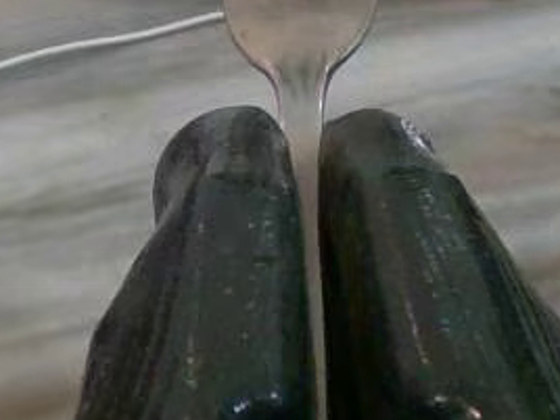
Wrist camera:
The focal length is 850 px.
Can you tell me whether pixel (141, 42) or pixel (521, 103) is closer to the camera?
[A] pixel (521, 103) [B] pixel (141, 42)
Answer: [A] pixel (521, 103)
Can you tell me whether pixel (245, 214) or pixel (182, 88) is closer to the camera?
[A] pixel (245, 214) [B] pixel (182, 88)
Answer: [A] pixel (245, 214)
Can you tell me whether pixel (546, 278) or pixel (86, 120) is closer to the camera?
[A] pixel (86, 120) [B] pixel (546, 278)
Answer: [B] pixel (546, 278)
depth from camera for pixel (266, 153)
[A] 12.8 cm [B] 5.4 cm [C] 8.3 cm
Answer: [C] 8.3 cm
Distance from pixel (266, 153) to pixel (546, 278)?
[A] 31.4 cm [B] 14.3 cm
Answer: [B] 14.3 cm
